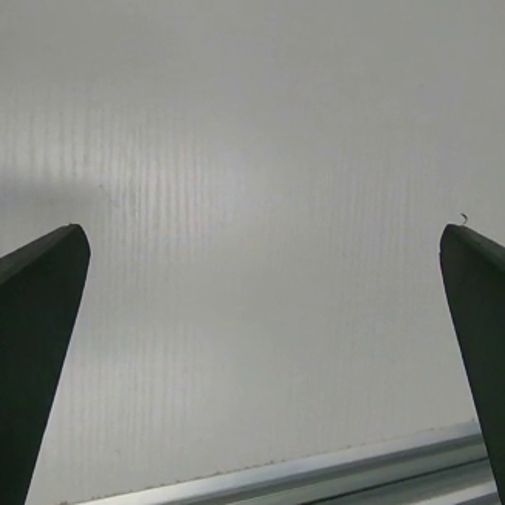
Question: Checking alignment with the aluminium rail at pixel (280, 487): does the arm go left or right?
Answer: Right.

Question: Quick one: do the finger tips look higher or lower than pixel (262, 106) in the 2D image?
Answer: Lower.

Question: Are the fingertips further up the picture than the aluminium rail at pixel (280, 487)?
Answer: Yes.

